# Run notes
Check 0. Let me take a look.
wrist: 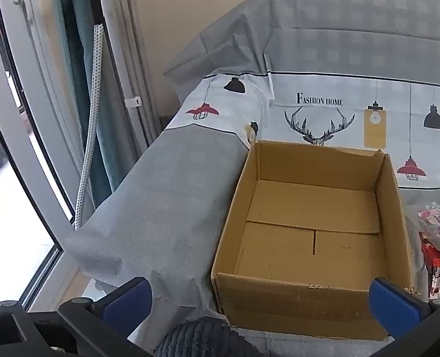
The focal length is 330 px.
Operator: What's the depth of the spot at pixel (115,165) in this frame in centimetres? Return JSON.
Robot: {"estimate_cm": 113.3}
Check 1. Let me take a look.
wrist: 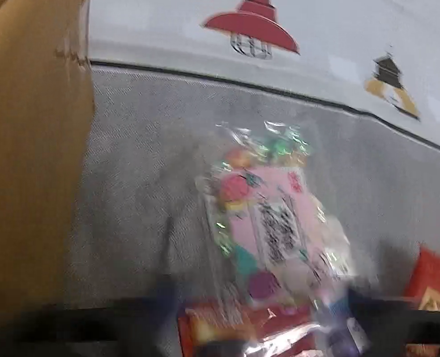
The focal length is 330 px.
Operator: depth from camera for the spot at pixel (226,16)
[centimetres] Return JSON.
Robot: {"estimate_cm": 24.7}
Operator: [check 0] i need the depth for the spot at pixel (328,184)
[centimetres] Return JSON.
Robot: {"estimate_cm": 71.7}
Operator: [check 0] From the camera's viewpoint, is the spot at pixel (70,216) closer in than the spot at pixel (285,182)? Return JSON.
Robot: {"estimate": false}
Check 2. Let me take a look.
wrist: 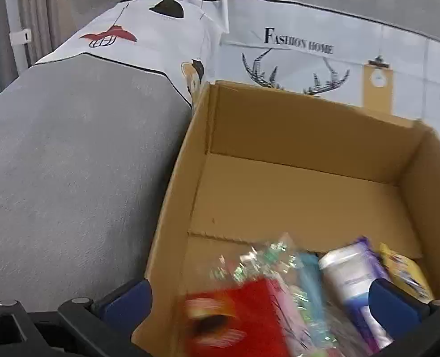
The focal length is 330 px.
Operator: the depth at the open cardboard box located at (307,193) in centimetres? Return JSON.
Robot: {"estimate_cm": 38.6}
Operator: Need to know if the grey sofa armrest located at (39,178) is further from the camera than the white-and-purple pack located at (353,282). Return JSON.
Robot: {"estimate": false}
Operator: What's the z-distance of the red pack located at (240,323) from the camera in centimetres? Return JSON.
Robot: {"estimate_cm": 23.1}
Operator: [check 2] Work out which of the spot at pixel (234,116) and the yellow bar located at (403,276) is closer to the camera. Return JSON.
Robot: {"estimate": "yellow bar located at (403,276)"}
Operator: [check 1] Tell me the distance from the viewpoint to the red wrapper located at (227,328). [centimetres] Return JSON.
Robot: {"estimate_cm": 14.5}
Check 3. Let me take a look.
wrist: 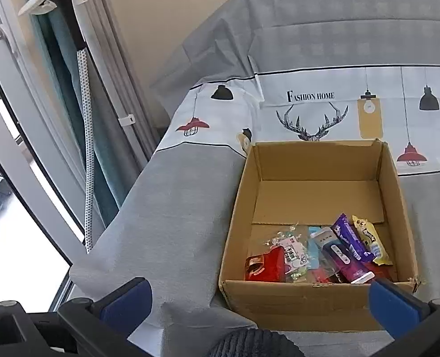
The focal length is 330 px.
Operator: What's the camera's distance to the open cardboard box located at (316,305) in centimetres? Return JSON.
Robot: {"estimate_cm": 42.8}
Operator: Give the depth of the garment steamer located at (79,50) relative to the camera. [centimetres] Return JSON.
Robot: {"estimate_cm": 81.4}
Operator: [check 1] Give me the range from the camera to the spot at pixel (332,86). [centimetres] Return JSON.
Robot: {"estimate_cm": 24.7}
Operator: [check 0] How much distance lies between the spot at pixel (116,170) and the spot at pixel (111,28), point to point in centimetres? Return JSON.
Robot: {"estimate_cm": 49.4}
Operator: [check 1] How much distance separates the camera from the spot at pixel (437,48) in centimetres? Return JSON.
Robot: {"estimate_cm": 27.8}
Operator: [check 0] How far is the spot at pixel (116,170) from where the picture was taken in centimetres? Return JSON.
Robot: {"estimate_cm": 114.0}
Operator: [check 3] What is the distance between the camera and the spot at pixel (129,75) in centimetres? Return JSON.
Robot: {"estimate_cm": 118.2}
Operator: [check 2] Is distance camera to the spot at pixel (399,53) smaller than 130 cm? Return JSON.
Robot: {"estimate": true}
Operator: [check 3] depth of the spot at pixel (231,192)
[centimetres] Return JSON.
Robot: {"estimate_cm": 62.8}
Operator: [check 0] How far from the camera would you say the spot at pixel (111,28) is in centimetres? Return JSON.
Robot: {"estimate_cm": 84.8}
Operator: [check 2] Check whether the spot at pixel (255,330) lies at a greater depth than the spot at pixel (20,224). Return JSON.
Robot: {"estimate": true}
